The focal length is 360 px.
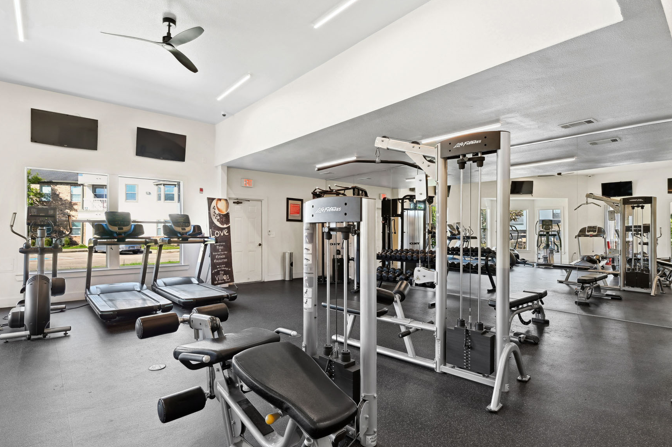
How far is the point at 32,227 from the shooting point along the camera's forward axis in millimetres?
5105

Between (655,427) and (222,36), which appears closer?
(655,427)

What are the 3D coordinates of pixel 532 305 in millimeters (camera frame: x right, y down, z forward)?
(2316, 964, 4247)

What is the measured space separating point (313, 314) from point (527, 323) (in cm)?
337

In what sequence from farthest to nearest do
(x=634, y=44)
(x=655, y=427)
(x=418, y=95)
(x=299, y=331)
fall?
1. (x=299, y=331)
2. (x=418, y=95)
3. (x=634, y=44)
4. (x=655, y=427)

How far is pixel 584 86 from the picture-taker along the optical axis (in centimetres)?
342

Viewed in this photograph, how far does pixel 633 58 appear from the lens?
2.90m

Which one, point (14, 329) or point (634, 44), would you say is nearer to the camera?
point (634, 44)

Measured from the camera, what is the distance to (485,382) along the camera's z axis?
8.83 ft

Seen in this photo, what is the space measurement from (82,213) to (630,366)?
25.4 feet

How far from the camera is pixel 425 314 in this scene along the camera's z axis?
515 centimetres

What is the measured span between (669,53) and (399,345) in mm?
3355

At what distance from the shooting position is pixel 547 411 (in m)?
2.38

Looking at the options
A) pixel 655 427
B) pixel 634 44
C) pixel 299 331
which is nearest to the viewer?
pixel 655 427

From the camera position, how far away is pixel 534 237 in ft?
16.9

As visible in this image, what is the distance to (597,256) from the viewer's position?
4963 millimetres

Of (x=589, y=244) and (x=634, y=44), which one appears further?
(x=589, y=244)

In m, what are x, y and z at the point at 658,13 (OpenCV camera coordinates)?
(2.11, -1.38, 2.39)

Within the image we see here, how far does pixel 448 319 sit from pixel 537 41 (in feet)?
11.3

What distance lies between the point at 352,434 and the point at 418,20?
3.69 m

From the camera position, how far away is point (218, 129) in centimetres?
765

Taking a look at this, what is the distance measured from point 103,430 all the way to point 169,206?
224 inches

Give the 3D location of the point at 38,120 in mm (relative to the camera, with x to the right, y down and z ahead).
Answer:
(-4797, -1651, 5714)
